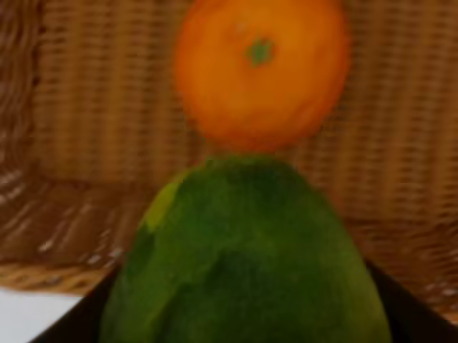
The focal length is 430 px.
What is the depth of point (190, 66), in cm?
17.6
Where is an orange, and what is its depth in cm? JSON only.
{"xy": [261, 68], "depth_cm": 17.0}
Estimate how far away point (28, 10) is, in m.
0.215
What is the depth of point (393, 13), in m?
0.229
